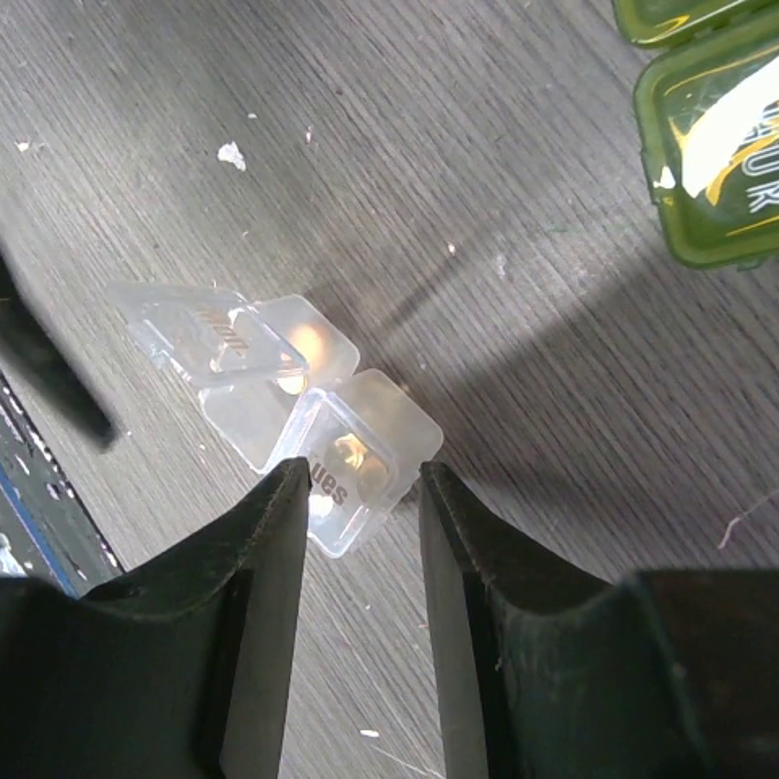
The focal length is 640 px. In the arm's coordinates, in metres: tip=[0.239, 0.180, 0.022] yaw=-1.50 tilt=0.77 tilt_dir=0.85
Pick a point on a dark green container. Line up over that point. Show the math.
Dark green container: pixel (768, 120)
Spot straight below the gripper: (363, 473)
Offset right in the picture ≈ 0.070 m
Offset up in the picture ≈ 0.073 m
Picture right, in the arm's axes = (cos(yaw), sin(yaw)) = (cos(-1.50), sin(-1.50)) = (0.071, -0.997)
Picture up, in the arm's axes = (-sin(yaw), cos(yaw)) = (0.997, 0.071)
Move = offset right × picture right + offset up × picture up = 0.070 × (0.071, -0.997) + 0.073 × (0.997, 0.071) = (0.078, -0.065) m
New position = tip + move = (0.239, 0.180) + (0.078, -0.065) = (0.317, 0.115) m
Length of the move = √(0.078² + (-0.065)²) = 0.102 m
Lined up already (within 0.02 m)? 0.102 ≥ 0.02, so no
